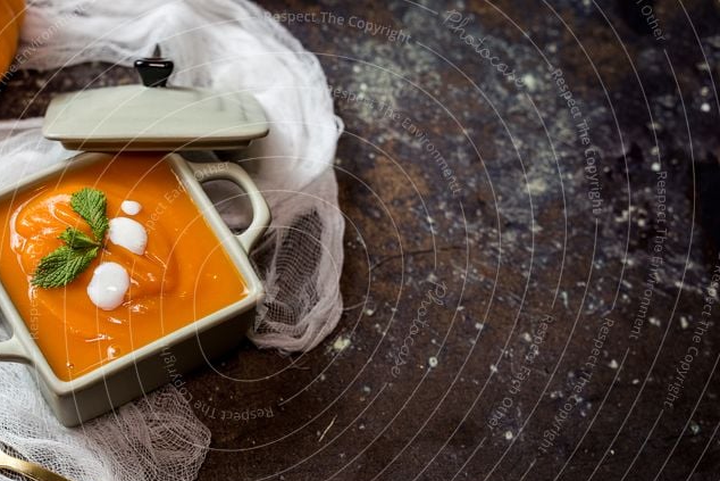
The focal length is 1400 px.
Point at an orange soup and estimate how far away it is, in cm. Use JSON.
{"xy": [152, 272], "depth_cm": 61.0}
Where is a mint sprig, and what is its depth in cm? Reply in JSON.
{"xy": [75, 242], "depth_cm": 60.8}
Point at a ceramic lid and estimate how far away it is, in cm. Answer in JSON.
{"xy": [153, 119], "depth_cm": 62.8}
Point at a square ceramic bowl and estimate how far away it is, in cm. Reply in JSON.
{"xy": [144, 357], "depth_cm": 60.5}
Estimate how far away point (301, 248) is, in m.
0.685
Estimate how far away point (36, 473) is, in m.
0.632
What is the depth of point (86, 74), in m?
0.714
